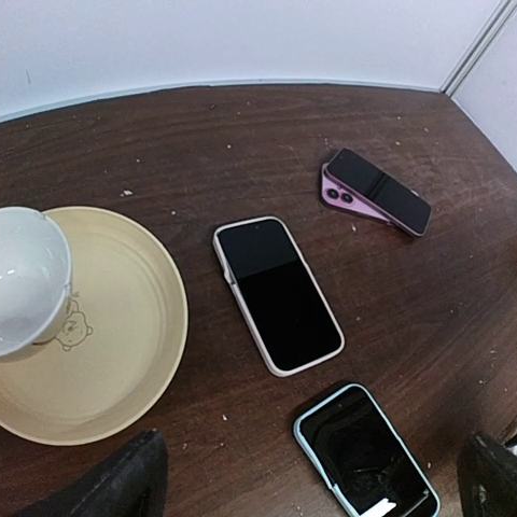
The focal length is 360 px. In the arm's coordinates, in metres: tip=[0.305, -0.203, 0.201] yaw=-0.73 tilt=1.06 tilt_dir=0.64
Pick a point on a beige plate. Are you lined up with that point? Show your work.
Beige plate: pixel (119, 357)
Where the gripper would land if it went straight down: (229, 472)
Offset right in the image ≈ -0.098 m
Offset up in the image ≈ 0.075 m
Image right, in the arm's axes = (cos(yaw), sin(yaw)) = (cos(-0.73), sin(-0.73)) = (0.745, -0.667)
Image up, in the arm's axes = (-sin(yaw), cos(yaw)) = (0.667, 0.745)
Move = offset right * image right + offset up * image up = -0.098 * (0.745, -0.667) + 0.075 * (0.667, 0.745) = (-0.023, 0.121) m
Target = tip + move = (0.305, -0.203) + (-0.023, 0.121) = (0.282, -0.082) m
Length of the move = sqrt((-0.023)^2 + 0.121^2) = 0.123 m
Lined up (within 0.02 m)? 0.123 >= 0.02, so no
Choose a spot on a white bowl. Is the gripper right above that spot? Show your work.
White bowl: pixel (9, 282)
Where the gripper would land if it went straight down: (229, 472)
Offset right in the image ≈ -0.202 m
Offset up in the image ≈ 0.104 m
Image right, in the arm's axes = (cos(yaw), sin(yaw)) = (cos(-0.73), sin(-0.73)) = (0.745, -0.667)
Image up, in the arm's axes = (-sin(yaw), cos(yaw)) = (0.667, 0.745)
Move = offset right * image right + offset up * image up = -0.202 * (0.745, -0.667) + 0.104 * (0.667, 0.745) = (-0.081, 0.212) m
Target = tip + move = (0.305, -0.203) + (-0.081, 0.212) = (0.224, 0.009) m
Length of the move = sqrt((-0.081)^2 + 0.212^2) = 0.227 m
Lined up (within 0.02 m)? 0.227 >= 0.02, so no
